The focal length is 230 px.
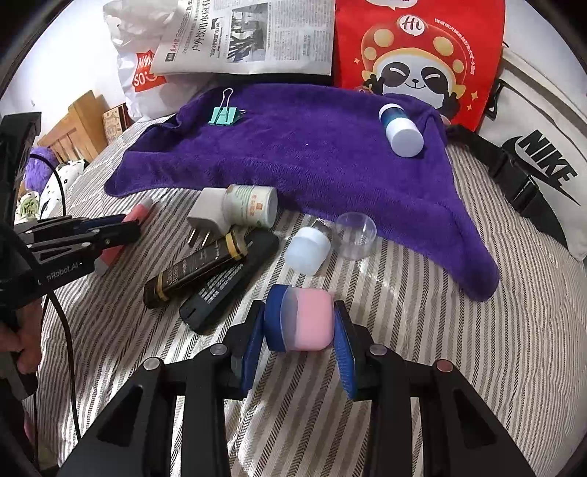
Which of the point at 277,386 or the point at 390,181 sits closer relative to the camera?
the point at 277,386

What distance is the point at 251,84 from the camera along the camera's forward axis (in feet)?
0.905

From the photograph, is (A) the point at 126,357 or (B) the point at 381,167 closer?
(A) the point at 126,357

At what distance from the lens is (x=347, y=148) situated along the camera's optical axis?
212mm

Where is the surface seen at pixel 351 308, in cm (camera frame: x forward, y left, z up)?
(12.8, -3.1, -3.5)

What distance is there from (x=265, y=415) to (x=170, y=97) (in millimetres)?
470

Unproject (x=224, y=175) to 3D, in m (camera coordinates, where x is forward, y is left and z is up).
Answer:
(0.160, 0.056, 0.056)

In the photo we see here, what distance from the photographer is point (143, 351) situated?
11.1 cm

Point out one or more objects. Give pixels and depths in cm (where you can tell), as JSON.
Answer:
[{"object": "white plug adapter", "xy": [207, 215], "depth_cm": 14.1}, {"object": "small white cap", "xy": [307, 250], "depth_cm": 13.1}, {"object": "cream jar", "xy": [253, 205], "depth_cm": 14.2}, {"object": "clear cup", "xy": [356, 235]}]

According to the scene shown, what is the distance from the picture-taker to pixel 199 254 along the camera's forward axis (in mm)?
134

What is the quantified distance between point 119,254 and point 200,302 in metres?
0.112

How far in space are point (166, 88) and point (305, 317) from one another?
16.89 inches

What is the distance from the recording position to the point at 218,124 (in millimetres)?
259

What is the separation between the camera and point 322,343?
10.4 centimetres

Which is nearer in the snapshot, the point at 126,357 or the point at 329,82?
the point at 126,357

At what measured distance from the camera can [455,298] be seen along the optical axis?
0.408ft

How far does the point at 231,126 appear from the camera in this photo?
0.832 feet

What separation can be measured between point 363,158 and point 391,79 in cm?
15.3
